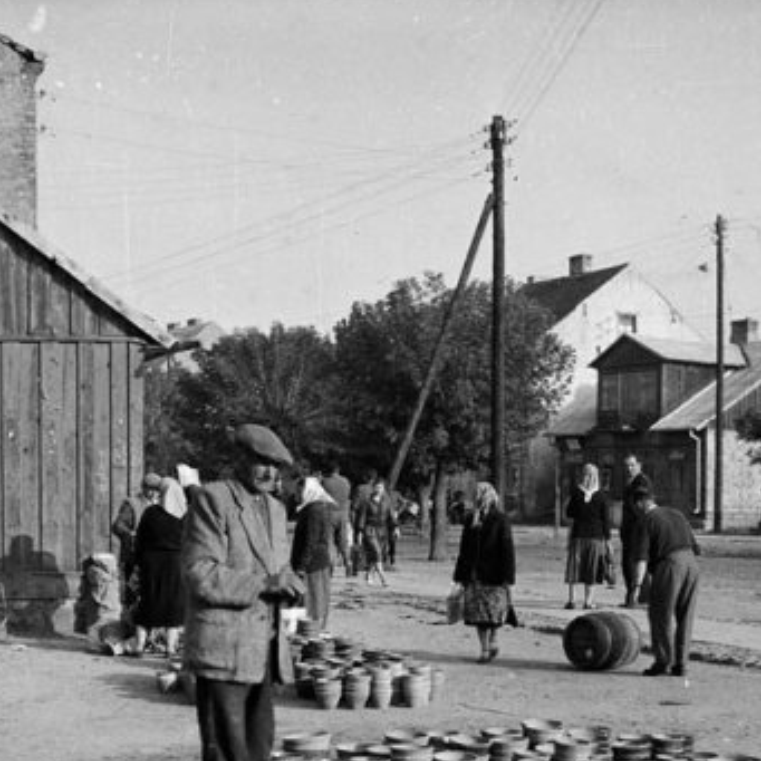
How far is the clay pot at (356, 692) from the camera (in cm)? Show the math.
Edges: (356, 669), (356, 710)
Physical span ~ 31.7 cm
Span in the image = 710 - 669 = 41 px
Focal length ~ 1390 px
Distance = focal length * physical span / span in the image = 1390 * 31.7 / 41 = 1074.7 cm
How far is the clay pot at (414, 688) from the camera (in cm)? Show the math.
Edges: (415, 673), (415, 708)
Physical span ~ 27.8 cm
Span in the image = 708 - 673 = 35 px
Distance = focal length * physical span / span in the image = 1390 * 27.8 / 35 = 1104.1 cm
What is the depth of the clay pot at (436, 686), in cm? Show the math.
Edges: (436, 667), (434, 700)
Physical span ~ 27.4 cm
Span in the image = sqrt((436 - 434)**2 + (700 - 667)**2) = 33 px
Distance = focal length * physical span / span in the image = 1390 * 27.4 / 33 = 1154.1 cm
